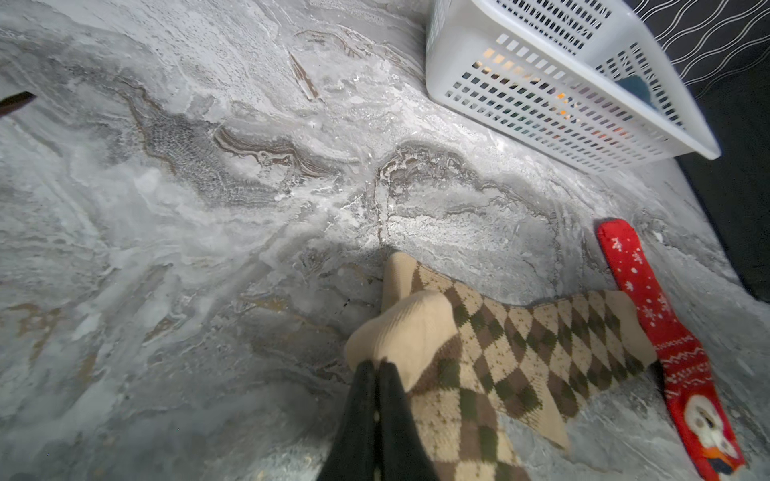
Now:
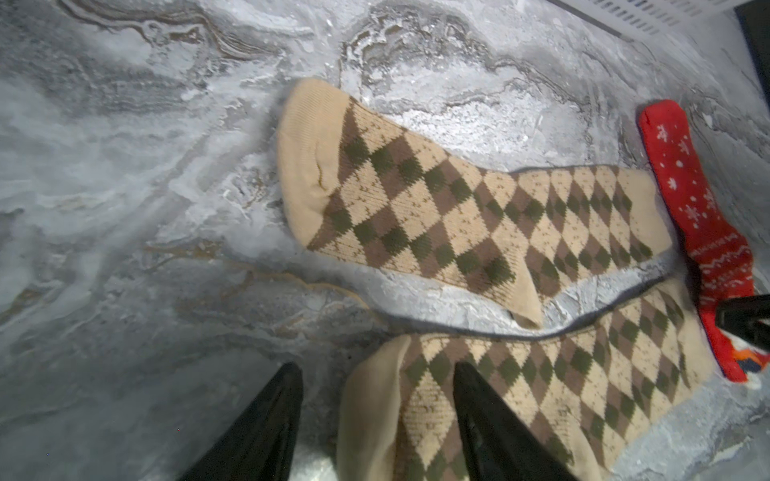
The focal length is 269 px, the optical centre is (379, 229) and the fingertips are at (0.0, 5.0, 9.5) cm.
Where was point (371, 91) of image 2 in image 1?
[395, 201]
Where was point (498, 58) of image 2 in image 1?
[484, 182]
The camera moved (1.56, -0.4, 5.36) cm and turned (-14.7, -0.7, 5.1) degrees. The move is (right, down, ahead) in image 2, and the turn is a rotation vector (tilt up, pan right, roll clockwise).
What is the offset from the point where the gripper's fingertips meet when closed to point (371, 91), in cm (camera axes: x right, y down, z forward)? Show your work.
Match in image 1: (395, 201)
Lens distortion: small, but non-square pixels can throw off triangulation
Depth by eye ~ 15.7 cm
Right of the camera ~ -0.5 cm
Down from the camera ~ -7.5 cm
Offset = (right, down, depth) - fingertips = (-0.5, -7.5, 15.7) - (0.0, 5.0, 9.5) = (-0.5, -12.5, 6.2) cm
If I closed now, would that point be between the fingertips? no
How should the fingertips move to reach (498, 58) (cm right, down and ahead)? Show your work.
Match in image 1: (484, 182)
Lens distortion: small, but non-square pixels can throw off triangulation
Depth by eye ~ 20.2 cm
Right of the camera ~ 8.9 cm
Down from the camera ~ -12.0 cm
Offset = (right, down, depth) - fingertips = (8.9, -12.0, 20.2) - (0.0, 5.0, 9.5) = (8.9, -17.0, 10.7) cm
If I closed now, would that point be between the fingertips? no
